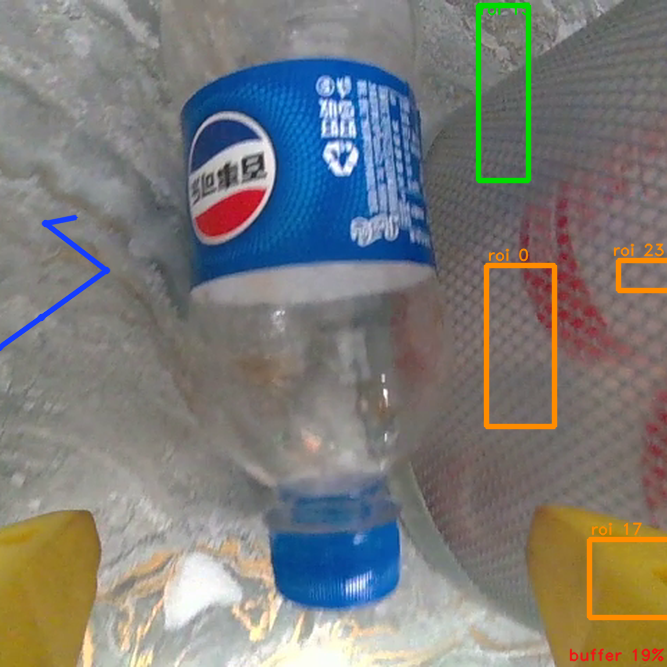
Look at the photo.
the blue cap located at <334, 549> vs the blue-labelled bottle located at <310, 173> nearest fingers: blue cap
